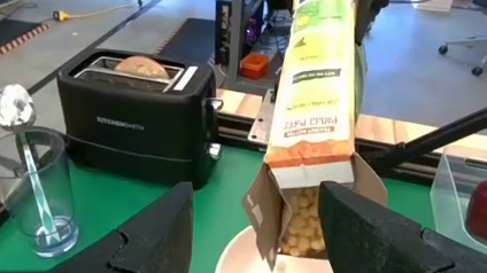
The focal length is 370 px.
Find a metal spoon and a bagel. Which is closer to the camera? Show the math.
Metal spoon: at (16, 111), depth ≈ 43.5 cm
Bagel: at (142, 67), depth ≈ 55.2 cm
Comparison: 43.5 < 55.2
Closer: metal spoon
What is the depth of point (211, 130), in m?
0.57
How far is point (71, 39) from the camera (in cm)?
317.7
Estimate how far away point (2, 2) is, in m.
3.74
